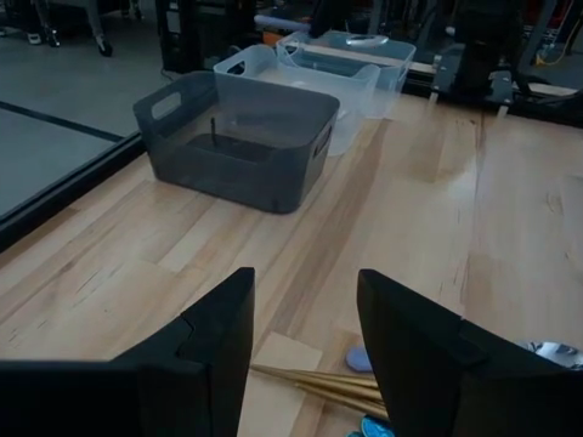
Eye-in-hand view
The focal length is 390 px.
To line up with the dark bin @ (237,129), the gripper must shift left.
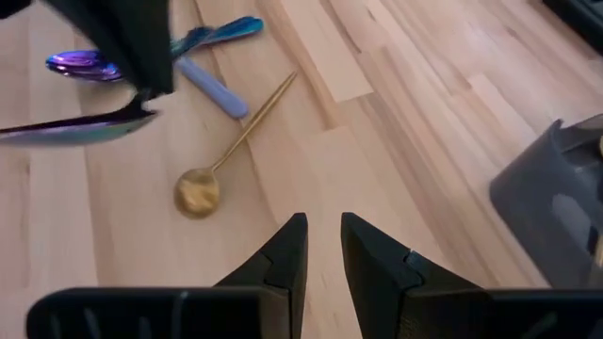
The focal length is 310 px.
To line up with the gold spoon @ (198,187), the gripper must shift left.
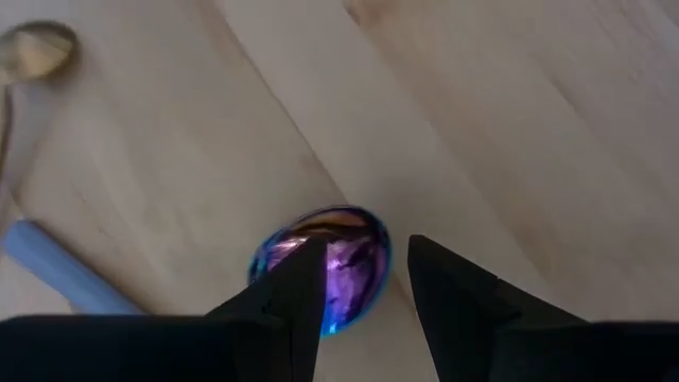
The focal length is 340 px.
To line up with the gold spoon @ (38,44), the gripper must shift left.
